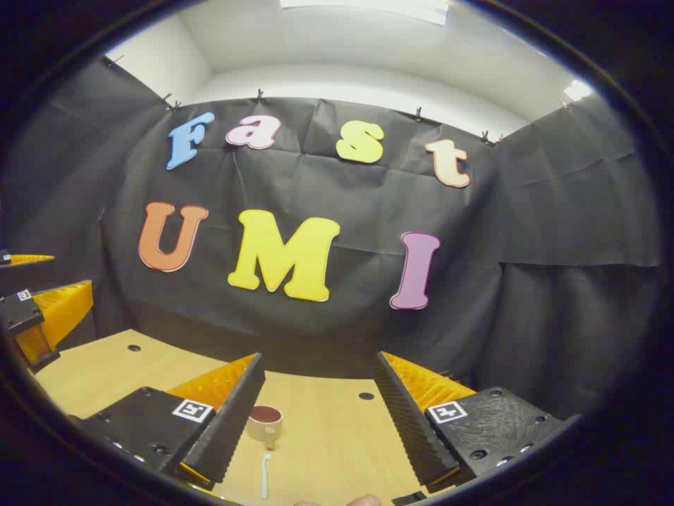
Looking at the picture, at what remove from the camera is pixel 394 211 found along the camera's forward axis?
78.4cm

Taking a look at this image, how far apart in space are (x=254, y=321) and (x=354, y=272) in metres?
0.388

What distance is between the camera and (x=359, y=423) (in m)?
0.450

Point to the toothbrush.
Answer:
(264, 475)

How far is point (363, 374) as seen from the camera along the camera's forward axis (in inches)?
29.08

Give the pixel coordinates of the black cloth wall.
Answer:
(539, 232)

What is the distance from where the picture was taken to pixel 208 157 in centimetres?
75.2

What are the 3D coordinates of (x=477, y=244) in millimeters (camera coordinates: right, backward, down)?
(562, -778, -44)

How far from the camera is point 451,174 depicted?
81.4 centimetres

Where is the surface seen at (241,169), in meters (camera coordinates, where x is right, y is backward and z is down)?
(-0.357, -0.756, -0.367)

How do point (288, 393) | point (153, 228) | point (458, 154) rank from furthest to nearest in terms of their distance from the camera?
point (458, 154), point (153, 228), point (288, 393)

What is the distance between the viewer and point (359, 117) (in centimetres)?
83.6

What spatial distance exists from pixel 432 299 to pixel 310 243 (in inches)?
19.06

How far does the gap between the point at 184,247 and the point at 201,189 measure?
267 millimetres

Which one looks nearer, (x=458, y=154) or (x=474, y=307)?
(x=474, y=307)

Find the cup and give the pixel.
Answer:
[264, 424]

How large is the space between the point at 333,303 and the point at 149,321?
759 mm

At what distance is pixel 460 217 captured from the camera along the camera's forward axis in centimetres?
78.2

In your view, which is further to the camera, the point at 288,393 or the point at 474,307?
the point at 474,307

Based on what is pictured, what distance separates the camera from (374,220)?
0.770 metres
